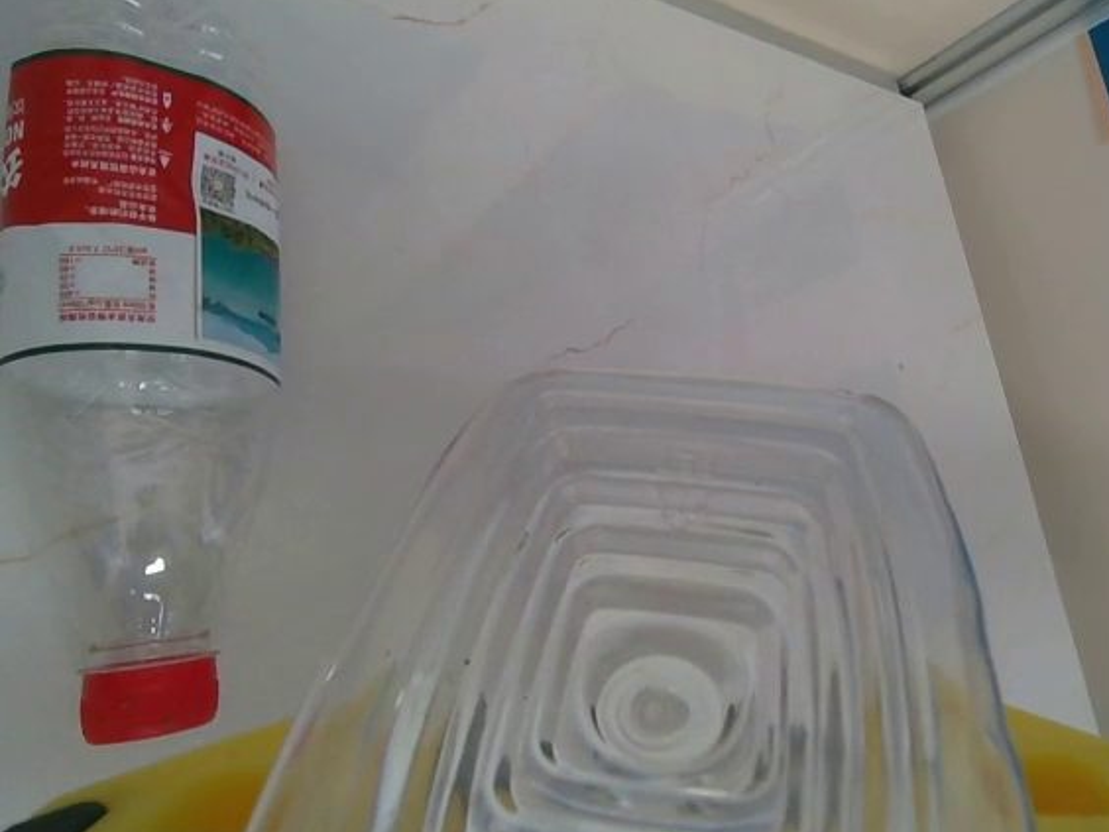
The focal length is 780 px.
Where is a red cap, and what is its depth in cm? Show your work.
Position in the image: (168, 695)
Opposite edges: (143, 664), (156, 736)
Apparent size = √((156 - 143)² + (736 - 664)²) = 73 px
Real size ≈ 1.9 cm
Distance = focal length · real size / apparent size = 780 · 1.9 / 73 = 20.3 cm
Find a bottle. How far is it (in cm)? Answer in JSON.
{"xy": [138, 181], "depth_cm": 21.5}
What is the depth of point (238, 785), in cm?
7.2
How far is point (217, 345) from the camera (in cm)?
21.9
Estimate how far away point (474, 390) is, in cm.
33.1
